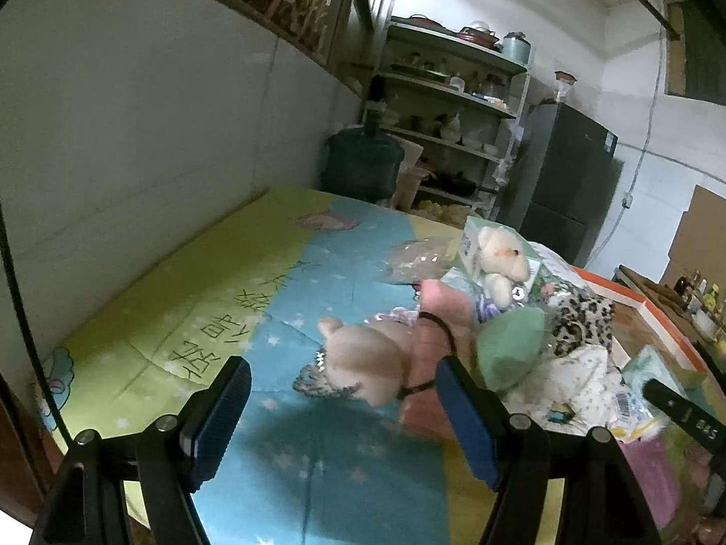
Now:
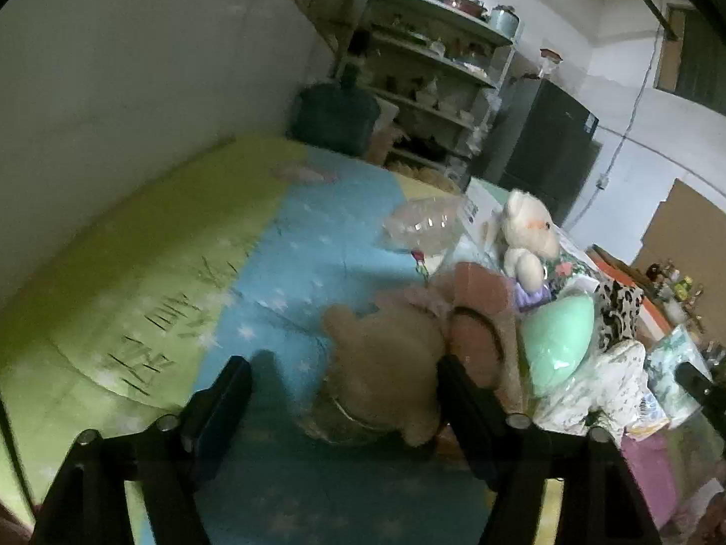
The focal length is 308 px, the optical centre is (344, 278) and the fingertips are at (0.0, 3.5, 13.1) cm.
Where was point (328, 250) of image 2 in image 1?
[340, 284]
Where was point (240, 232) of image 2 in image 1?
[271, 272]
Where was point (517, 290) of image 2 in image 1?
[488, 307]
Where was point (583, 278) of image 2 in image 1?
[560, 295]
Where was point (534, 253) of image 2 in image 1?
[505, 276]
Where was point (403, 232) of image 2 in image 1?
[402, 268]
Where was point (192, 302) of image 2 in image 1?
[235, 320]
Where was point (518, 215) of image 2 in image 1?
[486, 245]
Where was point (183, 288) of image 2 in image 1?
[228, 311]
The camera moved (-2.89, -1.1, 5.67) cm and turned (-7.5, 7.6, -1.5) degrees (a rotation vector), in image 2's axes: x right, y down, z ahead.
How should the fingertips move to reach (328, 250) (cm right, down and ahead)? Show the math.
In image 1: (340, 284)
Lens distortion: small
Without the rotation = (340, 284) rotated by (7.5, -7.6, 1.5) degrees = (299, 243)
Shift in x = 299 − 328 = -29 px
Pixels from centre = 299 − 344 = -45 px
Depth = (focal length × move right − pixels from centre × move ahead) / shift = (308 × (-2.89) − (-45) × 5.67) / (-29) = (-890.12 − (-255.15)) / (-29) = -634.97 / (-29) = 21.9 cm
Right of the camera = (x − centre x) × depth / focal length = (328 − 344) × 21.9 / 308 = -1.1 cm
Down from the camera = (y − centre y) × depth / focal length = (250 − 278) × 21.9 / 308 = -2.0 cm
From the fingertips = (right, down, depth) − fingertips = (-1.1, -2.0, 21.9) − (0.0, 3.5, 13.1) = (-1.1, -5.5, 8.8) cm
If I closed now, would that point be between the fingertips? no
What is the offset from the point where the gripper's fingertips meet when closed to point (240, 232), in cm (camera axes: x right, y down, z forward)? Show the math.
In image 1: (271, 272)
Lens distortion: too large to triangulate
Estimated depth ≈ 20.4 cm
Right of the camera ≈ -7.3 cm
Down from the camera ≈ -3.2 cm
From the fingertips = (right, down, depth) − fingertips = (-7.3, -3.2, 20.4) − (0.0, 3.5, 13.1) = (-7.3, -6.7, 7.3) cm
If I closed now, would that point be between the fingertips? no
